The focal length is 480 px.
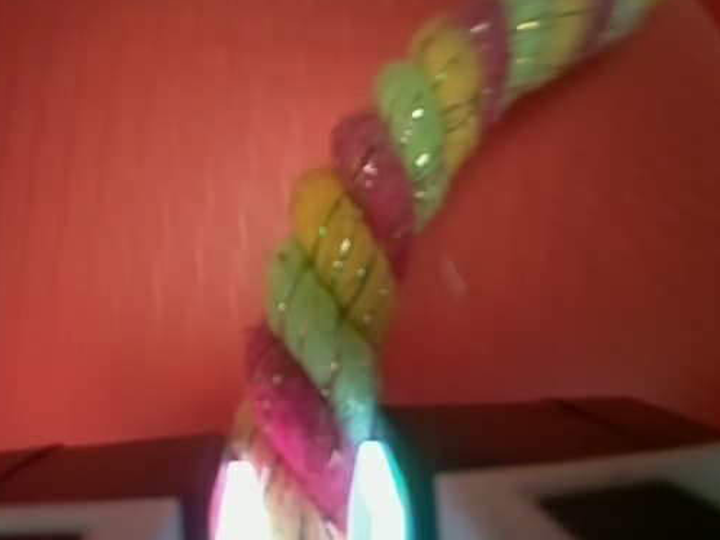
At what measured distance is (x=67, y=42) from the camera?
11.8 centimetres

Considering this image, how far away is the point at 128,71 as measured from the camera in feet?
0.390

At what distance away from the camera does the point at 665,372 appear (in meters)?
0.118

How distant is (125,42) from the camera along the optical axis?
0.119 metres

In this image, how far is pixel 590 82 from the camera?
0.392 ft

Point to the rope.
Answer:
(347, 325)

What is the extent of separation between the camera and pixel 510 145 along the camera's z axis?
0.118m
